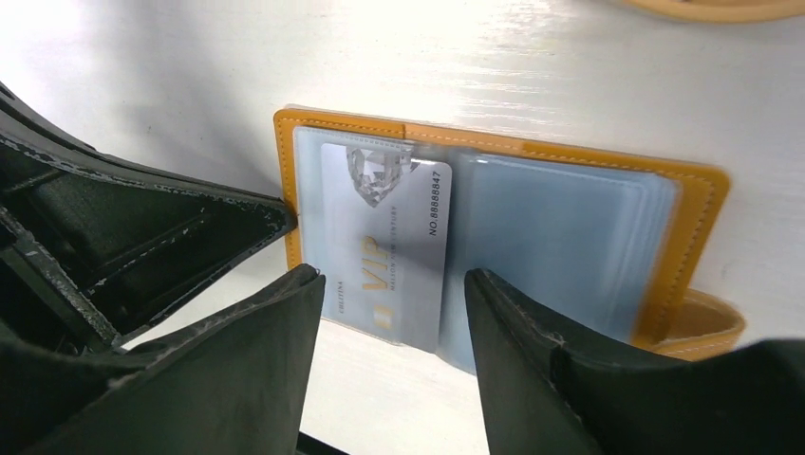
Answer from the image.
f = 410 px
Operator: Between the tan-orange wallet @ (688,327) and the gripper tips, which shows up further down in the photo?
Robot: The tan-orange wallet @ (688,327).
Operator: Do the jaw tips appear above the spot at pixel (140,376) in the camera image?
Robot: Yes.
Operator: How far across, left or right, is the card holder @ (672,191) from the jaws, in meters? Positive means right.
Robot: +0.087
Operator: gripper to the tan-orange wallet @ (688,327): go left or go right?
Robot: right
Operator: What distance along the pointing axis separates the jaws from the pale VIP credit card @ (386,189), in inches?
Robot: 1.2
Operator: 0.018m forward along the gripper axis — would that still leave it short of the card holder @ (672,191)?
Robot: No.
